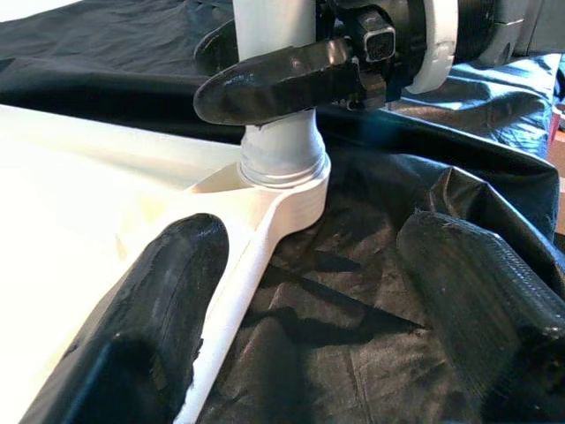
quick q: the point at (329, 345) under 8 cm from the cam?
nope
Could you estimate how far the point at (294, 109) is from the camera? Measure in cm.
~14.8 cm
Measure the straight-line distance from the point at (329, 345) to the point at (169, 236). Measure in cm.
~12.1 cm
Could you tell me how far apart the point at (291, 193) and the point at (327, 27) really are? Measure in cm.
~8.3 cm
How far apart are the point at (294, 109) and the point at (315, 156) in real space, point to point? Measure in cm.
~5.4 cm
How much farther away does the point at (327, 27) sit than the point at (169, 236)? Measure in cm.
~8.0 cm
